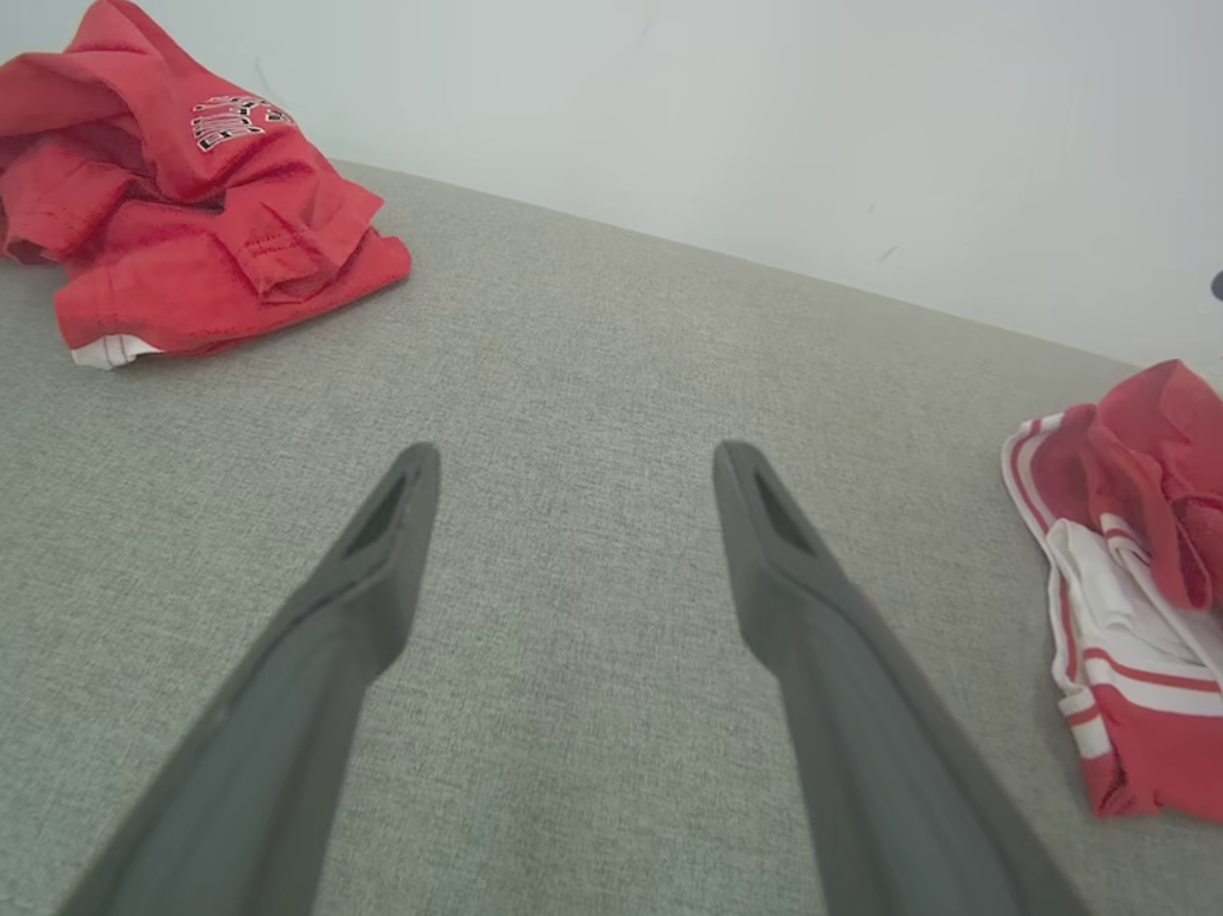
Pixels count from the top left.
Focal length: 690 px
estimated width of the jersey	14 cm
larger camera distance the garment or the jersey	the jersey
